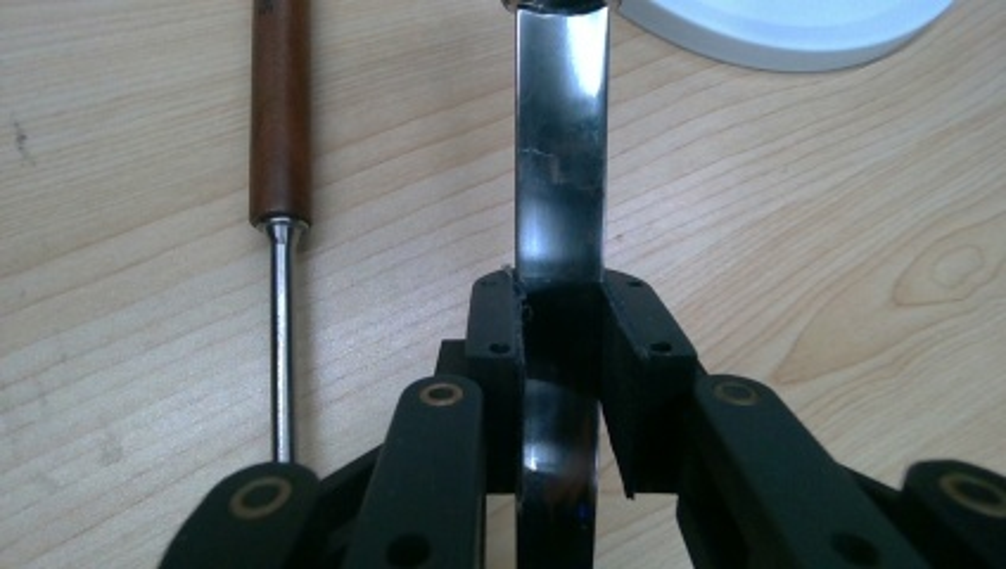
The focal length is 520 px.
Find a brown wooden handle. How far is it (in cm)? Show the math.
Pixel: (281, 29)
Edge pixels: (252, 112), (309, 112)
Apparent span = 309 - 252 = 57 px
Actual span ≈ 1.7 cm
Distance = focal length × actual span / apparent span = 520 × 1.7 / 57 = 15.5 cm
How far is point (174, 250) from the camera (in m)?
0.155
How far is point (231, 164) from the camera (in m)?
0.164
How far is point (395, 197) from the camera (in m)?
0.168
